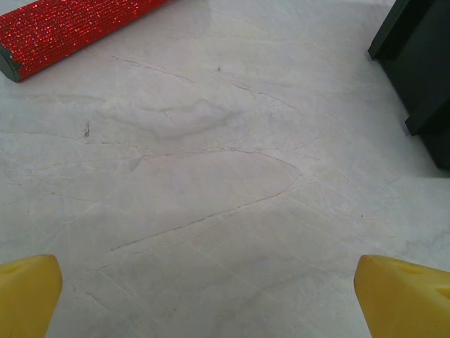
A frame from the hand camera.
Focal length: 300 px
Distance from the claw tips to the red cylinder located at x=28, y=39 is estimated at 0.19 m.
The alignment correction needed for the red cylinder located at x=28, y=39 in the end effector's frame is 0.12 m left and 0.06 m up.
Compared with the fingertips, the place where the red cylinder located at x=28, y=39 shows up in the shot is higher.
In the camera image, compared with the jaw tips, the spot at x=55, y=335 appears lower.
